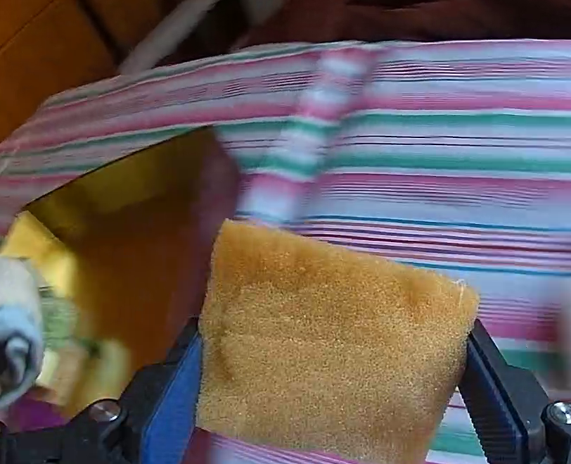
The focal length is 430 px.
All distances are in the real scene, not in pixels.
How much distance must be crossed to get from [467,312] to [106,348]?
0.289 meters

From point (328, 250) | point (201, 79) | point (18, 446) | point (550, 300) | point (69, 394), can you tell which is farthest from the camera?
point (201, 79)

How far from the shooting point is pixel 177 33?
0.831 m

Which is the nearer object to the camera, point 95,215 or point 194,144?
point 194,144

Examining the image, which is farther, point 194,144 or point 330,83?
point 330,83

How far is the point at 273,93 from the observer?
42.2 centimetres

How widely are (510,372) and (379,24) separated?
1.561 feet

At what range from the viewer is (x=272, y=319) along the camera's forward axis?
107 millimetres

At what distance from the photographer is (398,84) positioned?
353 millimetres

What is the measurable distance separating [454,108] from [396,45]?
0.129m

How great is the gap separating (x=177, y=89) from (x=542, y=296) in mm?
487

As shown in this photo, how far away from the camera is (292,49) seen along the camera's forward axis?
0.471m

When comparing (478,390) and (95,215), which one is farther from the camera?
(95,215)

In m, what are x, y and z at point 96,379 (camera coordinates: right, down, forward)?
(-0.146, 0.113, 0.296)

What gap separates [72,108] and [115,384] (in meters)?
0.601

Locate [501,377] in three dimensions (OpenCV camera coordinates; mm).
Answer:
(47, 33, 84)

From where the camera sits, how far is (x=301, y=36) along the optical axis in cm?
53.6

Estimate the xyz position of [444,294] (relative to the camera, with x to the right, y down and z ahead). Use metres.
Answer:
(0.040, 0.016, 0.104)

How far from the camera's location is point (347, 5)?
20.31 inches

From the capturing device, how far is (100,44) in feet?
3.878

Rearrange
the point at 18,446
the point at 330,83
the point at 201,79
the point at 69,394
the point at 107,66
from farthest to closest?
1. the point at 107,66
2. the point at 201,79
3. the point at 330,83
4. the point at 69,394
5. the point at 18,446

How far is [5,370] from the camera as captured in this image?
5.68 inches

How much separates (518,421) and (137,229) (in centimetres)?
36.2
